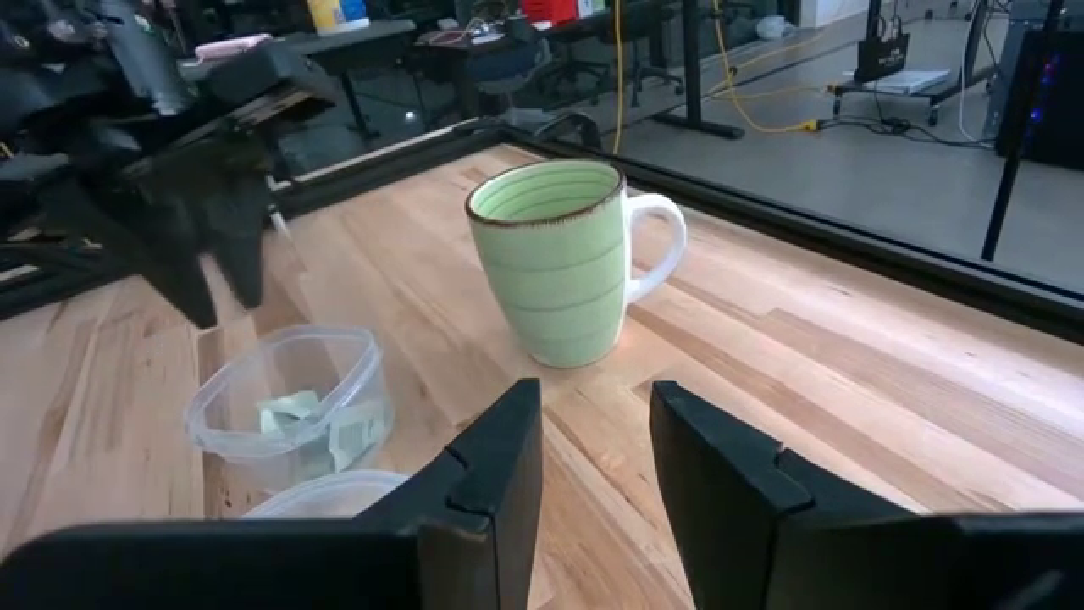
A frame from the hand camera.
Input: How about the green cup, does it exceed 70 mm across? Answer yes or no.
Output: Yes.
